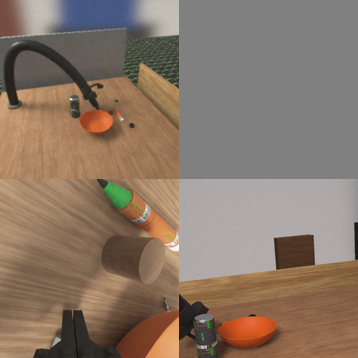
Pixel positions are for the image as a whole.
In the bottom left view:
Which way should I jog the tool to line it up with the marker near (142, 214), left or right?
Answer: Right
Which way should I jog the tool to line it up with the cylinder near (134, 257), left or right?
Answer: Right
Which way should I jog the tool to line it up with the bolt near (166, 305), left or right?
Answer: Right
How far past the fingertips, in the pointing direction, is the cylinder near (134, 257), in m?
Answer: 0.008 m
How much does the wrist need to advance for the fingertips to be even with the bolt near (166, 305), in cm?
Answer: 7.9 cm
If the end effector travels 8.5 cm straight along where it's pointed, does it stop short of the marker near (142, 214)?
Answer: No
